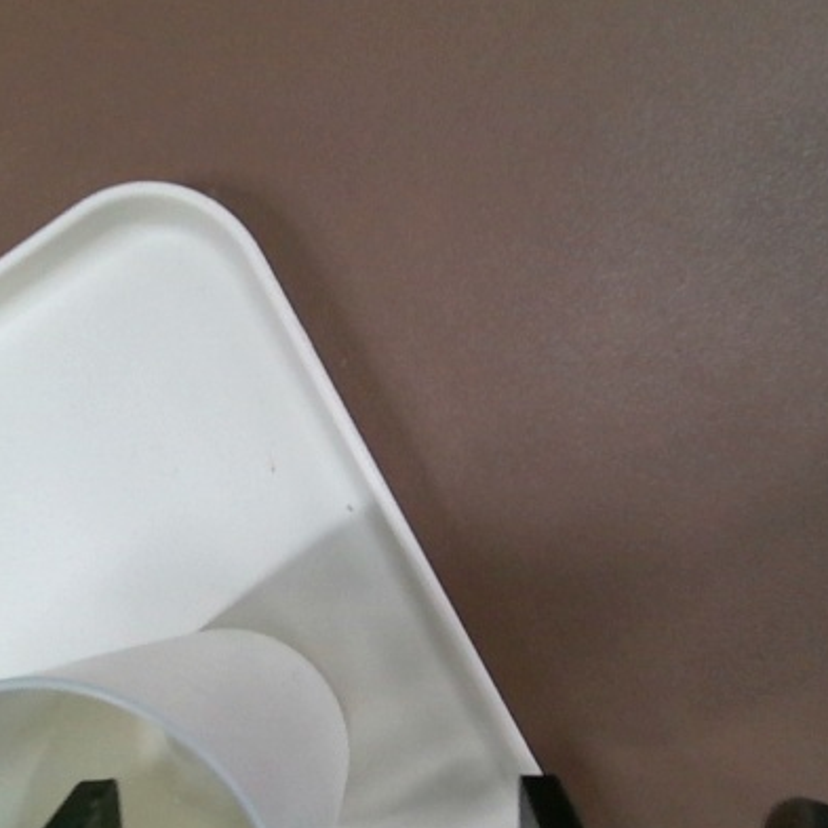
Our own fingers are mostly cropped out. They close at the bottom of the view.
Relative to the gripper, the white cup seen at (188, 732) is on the left.
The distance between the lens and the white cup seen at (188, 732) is 130 mm.
